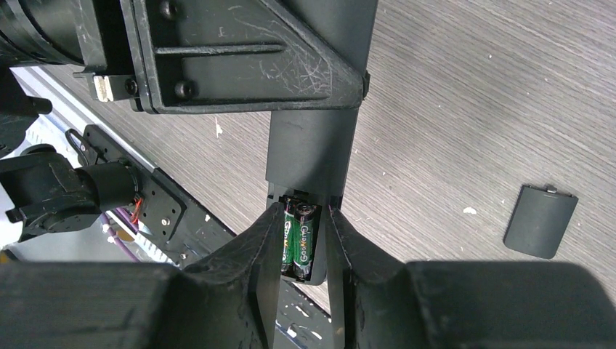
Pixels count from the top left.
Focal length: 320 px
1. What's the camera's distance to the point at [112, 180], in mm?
394mm.
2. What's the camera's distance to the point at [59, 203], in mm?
319mm.
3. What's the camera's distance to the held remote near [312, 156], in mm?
140mm.
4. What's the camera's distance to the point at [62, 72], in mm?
462mm.
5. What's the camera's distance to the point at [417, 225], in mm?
302mm.
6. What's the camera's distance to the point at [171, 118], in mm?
396mm.
